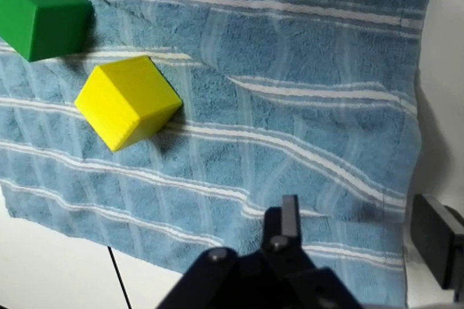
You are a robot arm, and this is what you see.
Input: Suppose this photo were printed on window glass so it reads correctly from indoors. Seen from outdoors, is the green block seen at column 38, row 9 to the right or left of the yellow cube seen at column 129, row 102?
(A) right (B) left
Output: (A)
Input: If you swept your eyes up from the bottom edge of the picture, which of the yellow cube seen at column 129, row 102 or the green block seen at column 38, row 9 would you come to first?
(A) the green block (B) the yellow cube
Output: (B)
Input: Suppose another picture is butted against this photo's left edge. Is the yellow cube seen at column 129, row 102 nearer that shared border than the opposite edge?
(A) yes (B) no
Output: (A)
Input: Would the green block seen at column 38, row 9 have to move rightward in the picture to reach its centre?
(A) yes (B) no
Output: (A)
